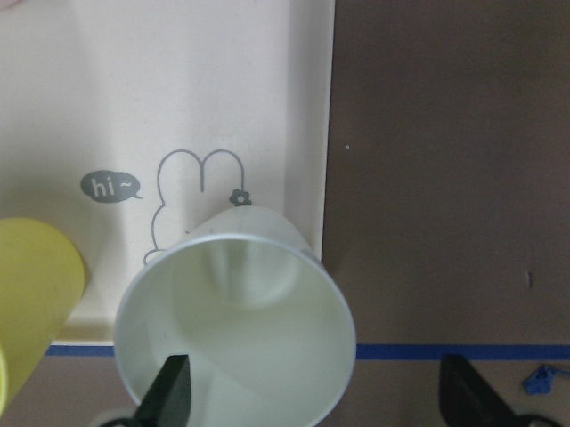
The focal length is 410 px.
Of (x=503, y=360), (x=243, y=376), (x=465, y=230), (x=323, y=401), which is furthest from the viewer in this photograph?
(x=503, y=360)

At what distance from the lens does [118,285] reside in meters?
0.21

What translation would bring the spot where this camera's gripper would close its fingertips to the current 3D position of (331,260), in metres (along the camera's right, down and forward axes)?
(0.011, -0.034, 0.056)

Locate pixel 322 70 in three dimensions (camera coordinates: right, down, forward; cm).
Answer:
(1.6, -6.6, 18.9)

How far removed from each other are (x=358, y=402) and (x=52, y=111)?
0.22m

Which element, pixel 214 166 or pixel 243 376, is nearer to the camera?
pixel 243 376

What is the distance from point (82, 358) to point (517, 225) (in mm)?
243

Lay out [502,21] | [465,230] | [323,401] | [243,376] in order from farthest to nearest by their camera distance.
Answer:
1. [465,230]
2. [502,21]
3. [243,376]
4. [323,401]

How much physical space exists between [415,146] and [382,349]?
11.2 centimetres

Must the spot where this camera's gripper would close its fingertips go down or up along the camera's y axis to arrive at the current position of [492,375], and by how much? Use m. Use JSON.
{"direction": "down", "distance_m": 0.035}

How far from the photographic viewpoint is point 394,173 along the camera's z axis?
20.5 cm

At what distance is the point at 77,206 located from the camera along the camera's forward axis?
0.20 metres

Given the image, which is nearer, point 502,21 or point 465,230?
point 502,21

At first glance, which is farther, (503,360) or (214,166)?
(503,360)

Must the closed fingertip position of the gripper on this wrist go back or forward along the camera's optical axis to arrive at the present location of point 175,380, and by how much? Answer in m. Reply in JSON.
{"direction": "back", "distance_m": 0.034}

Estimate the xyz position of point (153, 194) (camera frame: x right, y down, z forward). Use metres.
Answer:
(-0.065, -0.010, 0.202)

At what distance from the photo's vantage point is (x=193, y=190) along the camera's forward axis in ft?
0.67

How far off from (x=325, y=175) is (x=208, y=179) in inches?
2.25

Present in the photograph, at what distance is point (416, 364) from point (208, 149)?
0.538 feet

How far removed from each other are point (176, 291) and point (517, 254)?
0.17 meters

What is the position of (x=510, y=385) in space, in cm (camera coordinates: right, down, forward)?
(13.0, 9.9, 23.9)

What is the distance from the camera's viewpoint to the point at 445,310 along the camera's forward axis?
0.23m

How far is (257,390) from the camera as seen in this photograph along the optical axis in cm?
16.2

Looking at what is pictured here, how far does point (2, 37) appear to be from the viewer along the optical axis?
0.598 ft

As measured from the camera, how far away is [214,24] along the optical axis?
18.4 cm

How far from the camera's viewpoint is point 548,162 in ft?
0.68

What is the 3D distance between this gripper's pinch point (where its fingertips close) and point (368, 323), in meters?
0.07
